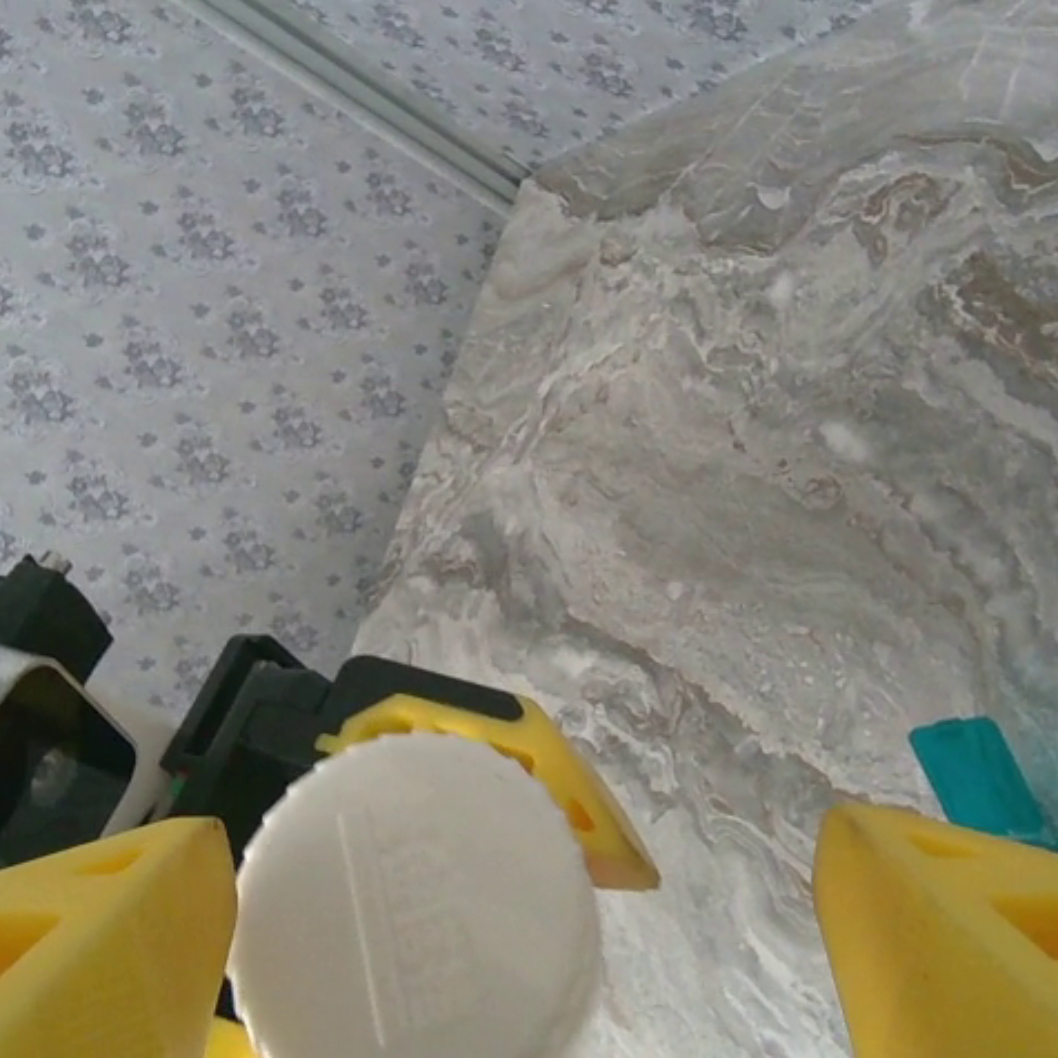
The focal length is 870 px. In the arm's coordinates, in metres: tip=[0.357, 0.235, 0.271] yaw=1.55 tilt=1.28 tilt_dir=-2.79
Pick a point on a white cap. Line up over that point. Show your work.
White cap: pixel (418, 923)
Where the gripper would land: (566, 863)
Gap right in the image: about -0.013 m
Gap up in the image: about -0.005 m
Image right, in the arm's axes = (cos(yaw), sin(yaw)) = (cos(1.55), sin(1.55)) = (0.021, 1.000)
Image up, in the arm's axes = (-sin(yaw), cos(yaw)) = (-1.000, 0.021)
Move = gap right * image right + gap up * image up = -0.013 * (0.021, 1.000) + (-0.005) * (-1.000, 0.021) = (0.005, -0.013) m
Goal = tip + move = (0.357, 0.235) + (0.005, -0.013) = (0.362, 0.222) m
Length of the move = sqrt(0.005^2 + (-0.013)^2) = 0.014 m
Lined up to begin with (within 0.02 m)? 0.014 < 0.02, so yes
